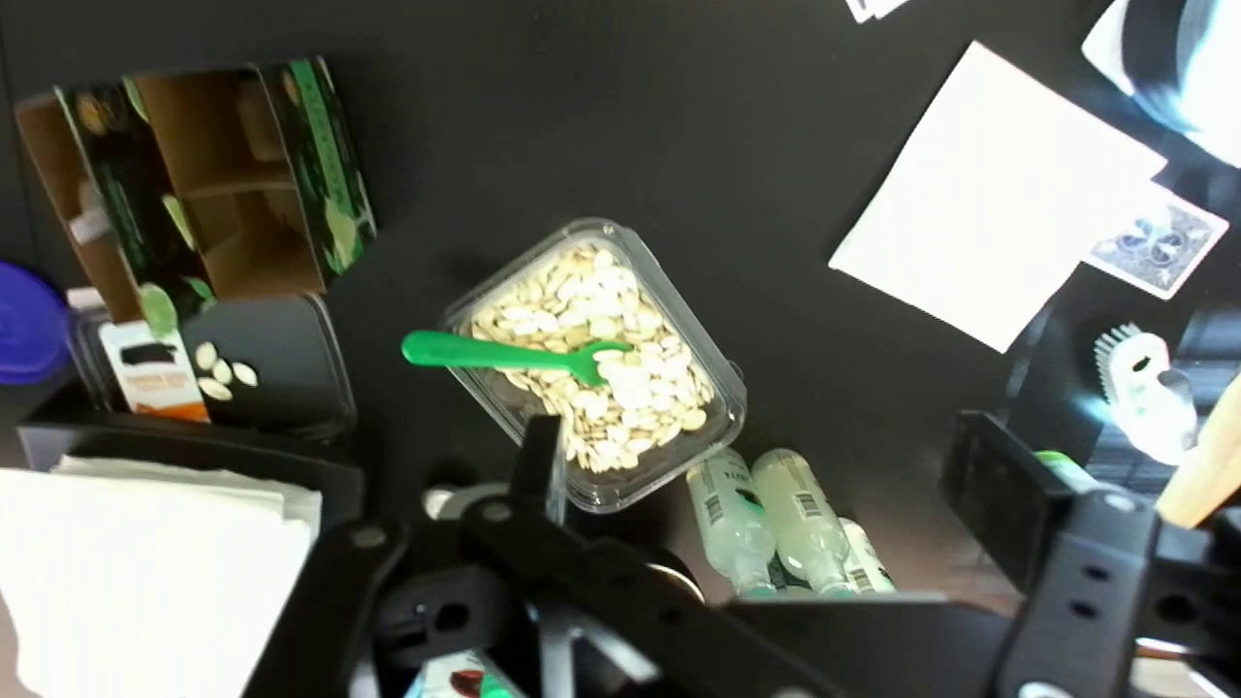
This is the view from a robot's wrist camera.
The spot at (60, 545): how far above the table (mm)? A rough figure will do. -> About 94 mm
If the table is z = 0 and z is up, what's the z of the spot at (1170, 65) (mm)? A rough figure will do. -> About 29 mm
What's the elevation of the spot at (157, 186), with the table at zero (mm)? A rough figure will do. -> About 131 mm
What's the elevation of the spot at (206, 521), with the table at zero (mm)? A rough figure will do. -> About 95 mm
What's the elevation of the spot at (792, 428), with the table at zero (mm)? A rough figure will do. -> About 0 mm
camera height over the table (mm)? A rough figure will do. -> About 472 mm
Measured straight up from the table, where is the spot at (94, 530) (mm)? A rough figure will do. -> About 94 mm
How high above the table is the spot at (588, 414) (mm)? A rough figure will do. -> About 50 mm
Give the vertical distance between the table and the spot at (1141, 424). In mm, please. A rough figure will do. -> About 35 mm
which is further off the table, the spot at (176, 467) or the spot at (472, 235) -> The spot at (176, 467)
